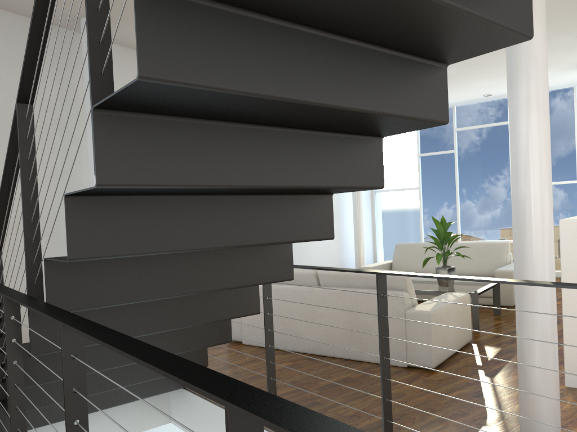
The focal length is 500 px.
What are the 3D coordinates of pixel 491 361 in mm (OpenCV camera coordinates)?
(1213, 795, 2982)

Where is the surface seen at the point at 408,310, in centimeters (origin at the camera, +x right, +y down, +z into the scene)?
(70, 48, 293)

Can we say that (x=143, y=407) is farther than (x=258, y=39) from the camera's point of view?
Yes

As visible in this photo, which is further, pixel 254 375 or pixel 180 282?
pixel 254 375

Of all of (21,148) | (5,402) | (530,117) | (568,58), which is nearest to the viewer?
(21,148)

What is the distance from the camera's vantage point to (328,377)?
2.84m

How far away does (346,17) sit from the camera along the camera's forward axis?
3.43ft

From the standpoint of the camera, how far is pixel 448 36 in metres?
1.19

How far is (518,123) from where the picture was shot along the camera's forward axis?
76.6 inches

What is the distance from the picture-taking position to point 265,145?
4.35ft

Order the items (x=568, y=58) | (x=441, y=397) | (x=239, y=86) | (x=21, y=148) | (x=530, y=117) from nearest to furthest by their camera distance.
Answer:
1. (x=239, y=86)
2. (x=21, y=148)
3. (x=530, y=117)
4. (x=441, y=397)
5. (x=568, y=58)

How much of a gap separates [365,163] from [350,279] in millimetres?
1719

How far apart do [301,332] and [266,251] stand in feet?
5.14

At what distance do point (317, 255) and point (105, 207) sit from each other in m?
5.30

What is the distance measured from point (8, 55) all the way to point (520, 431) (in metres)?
3.72

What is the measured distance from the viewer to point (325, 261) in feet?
21.9

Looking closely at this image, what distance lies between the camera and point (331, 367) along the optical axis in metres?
3.03

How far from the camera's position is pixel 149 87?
907 millimetres

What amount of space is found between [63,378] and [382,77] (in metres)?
1.03

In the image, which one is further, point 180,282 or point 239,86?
point 180,282

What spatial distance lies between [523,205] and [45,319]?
5.87ft

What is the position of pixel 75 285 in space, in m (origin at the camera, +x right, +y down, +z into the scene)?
(-0.63, 0.17, 1.48)

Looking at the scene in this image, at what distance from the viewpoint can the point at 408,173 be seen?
757cm
